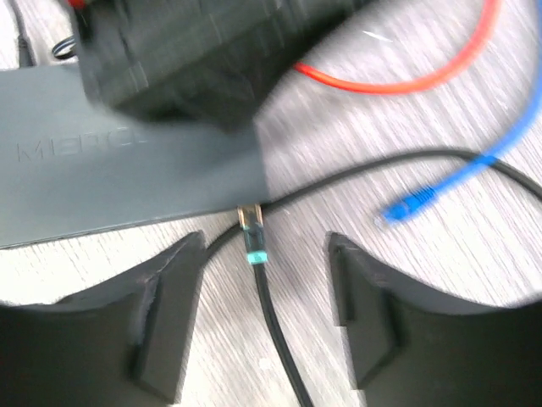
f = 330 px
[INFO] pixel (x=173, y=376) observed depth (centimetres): 11
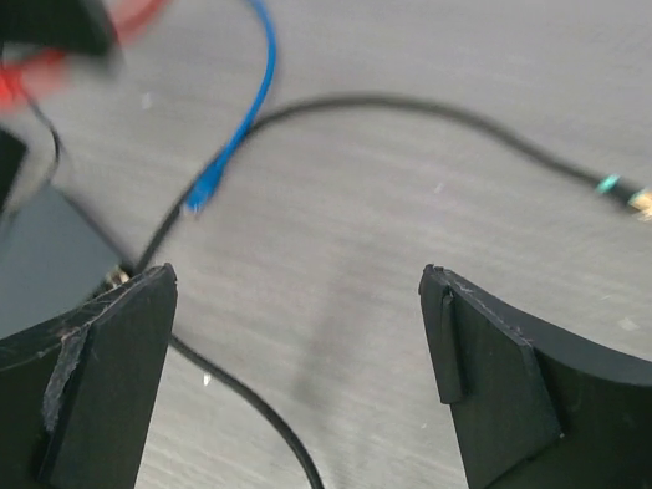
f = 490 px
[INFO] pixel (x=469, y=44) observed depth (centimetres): 37
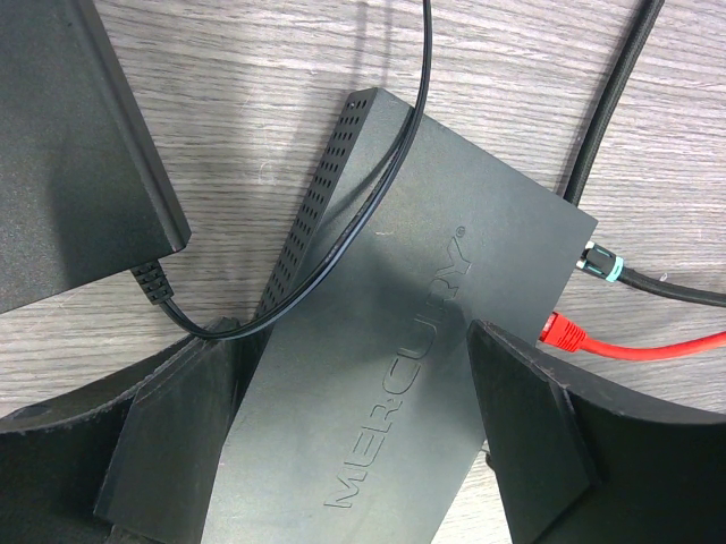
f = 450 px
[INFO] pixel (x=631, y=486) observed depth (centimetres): 6
